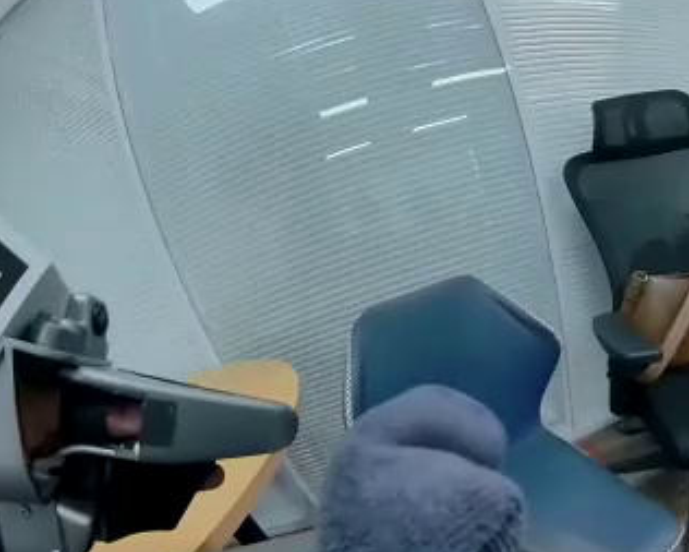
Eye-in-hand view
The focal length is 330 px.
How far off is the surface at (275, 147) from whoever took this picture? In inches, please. Roughly 35.0 in from the viewpoint.
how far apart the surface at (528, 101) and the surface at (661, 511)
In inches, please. That's roughly 39.3 in.
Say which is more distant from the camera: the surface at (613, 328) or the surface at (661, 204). Farther: the surface at (661, 204)
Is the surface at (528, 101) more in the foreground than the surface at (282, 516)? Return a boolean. true
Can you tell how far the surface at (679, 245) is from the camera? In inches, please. Close to 23.0 in.
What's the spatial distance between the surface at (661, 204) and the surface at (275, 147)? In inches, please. Roughly 40.3 in in a straight line.
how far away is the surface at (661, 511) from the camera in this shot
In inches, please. Somewhere near 10.6 in.
